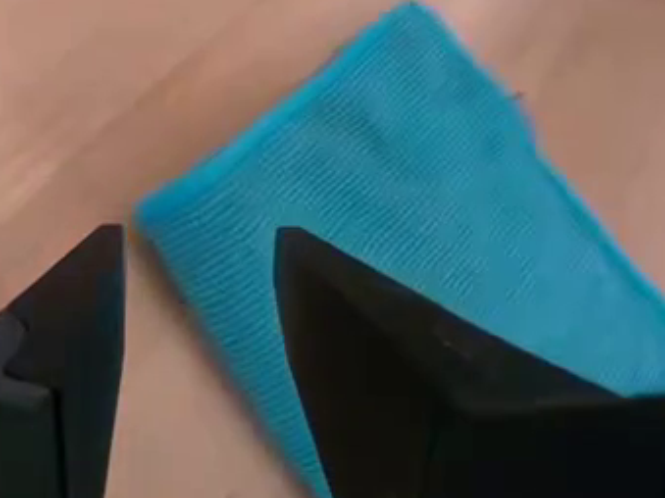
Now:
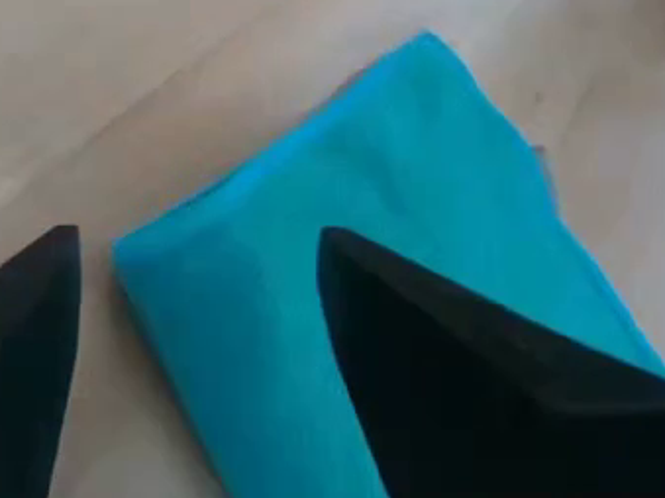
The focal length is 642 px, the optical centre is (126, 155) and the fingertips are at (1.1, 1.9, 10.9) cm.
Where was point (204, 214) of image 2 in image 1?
[209, 177]
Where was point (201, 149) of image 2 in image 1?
[203, 122]
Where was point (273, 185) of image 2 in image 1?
[267, 148]
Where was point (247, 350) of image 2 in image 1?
[252, 283]
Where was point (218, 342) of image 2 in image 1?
[227, 277]
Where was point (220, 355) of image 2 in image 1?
[230, 288]
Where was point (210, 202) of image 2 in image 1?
[213, 167]
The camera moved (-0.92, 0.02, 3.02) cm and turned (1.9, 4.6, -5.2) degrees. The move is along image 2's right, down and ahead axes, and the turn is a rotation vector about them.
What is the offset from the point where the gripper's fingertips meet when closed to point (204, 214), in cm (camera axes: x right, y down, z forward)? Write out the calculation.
Match in image 1: (209, 177)
Lens distortion: small
With the camera's turn undone = (209, 177) rotated by (-1.9, -4.6, 5.2) degrees = (154, 203)
Parallax in x = 154 - 204 = -50 px
Pixels from centre = 154 - 126 = 28 px
Depth = (focal length * move right - pixels from centre * move ahead) / parallax = (642 * (-0.92) - 28 * 3.02) / (-50) = (-590.64 - 84.56) / (-50) = -675.2 / (-50) = 13.5 cm
Right of the camera = (x - centre x) * depth / focal length = (204 - 126) * 13.5 / 642 = 1.6 cm
Down from the camera = (y - centre y) * depth / focal length = (214 - 155) * 13.5 / 642 = 1.2 cm
From the fingertips = (right, down, depth) - fingertips = (1.6, 1.2, 13.5) - (1.1, 1.9, 10.9) = (0.5, -0.7, 2.6) cm
Would the fingertips close on that exact spot? no
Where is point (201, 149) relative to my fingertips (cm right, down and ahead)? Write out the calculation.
Match in image 1: (203, 122)
Lens distortion: small
With the camera's turn undone = (203, 122) rotated by (-1.9, -4.6, 5.2) degrees = (153, 148)
Parallax in x = 153 - 201 = -48 px
Pixels from centre = 153 - 126 = 27 px
Depth = (focal length * move right - pixels from centre * move ahead) / parallax = (642 * (-0.92) - 27 * 3.02) / (-48) = (-590.64 - 81.54) / (-48) = -672.18 / (-48) = 14.0 cm
Right of the camera = (x - centre x) * depth / focal length = (201 - 126) * 14.0 / 642 = 1.6 cm
Down from the camera = (y - centre y) * depth / focal length = (149 - 155) * 14.0 / 642 = -0.1 cm
From the fingertips = (right, down, depth) - fingertips = (1.6, -0.1, 14.0) - (1.1, 1.9, 10.9) = (0.5, -2.0, 3.1) cm
Would the fingertips close on that exact spot? no
